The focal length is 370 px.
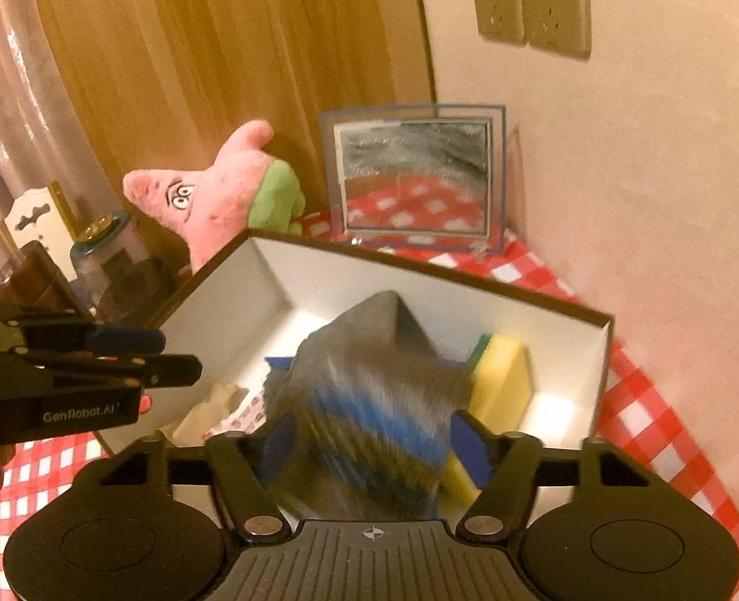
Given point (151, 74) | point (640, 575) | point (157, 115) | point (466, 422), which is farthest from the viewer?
point (157, 115)

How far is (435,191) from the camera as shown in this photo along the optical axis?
0.417 m

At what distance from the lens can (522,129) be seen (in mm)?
365

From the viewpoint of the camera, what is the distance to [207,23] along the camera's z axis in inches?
13.69

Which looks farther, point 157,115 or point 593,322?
point 157,115

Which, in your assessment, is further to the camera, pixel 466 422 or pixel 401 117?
pixel 401 117

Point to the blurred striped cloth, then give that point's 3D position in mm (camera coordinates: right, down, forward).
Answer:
[374, 422], at (3, 75, 224)

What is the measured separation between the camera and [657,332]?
0.263 m

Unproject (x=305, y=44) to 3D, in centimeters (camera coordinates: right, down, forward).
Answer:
(-8.5, -34.2, 41.2)

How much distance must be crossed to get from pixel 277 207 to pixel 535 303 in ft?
1.047

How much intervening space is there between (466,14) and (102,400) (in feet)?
1.643

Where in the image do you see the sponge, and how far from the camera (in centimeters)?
(504, 381), 24.0 centimeters

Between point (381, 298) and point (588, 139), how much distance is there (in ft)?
0.789

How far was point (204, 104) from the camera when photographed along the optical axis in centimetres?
41.8

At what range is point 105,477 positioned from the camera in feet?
0.197

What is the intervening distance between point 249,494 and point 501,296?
0.218m

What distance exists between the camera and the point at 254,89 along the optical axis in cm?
43.1

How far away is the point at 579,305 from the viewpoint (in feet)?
0.715

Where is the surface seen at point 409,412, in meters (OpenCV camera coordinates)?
(0.024, 0.066, 0.216)
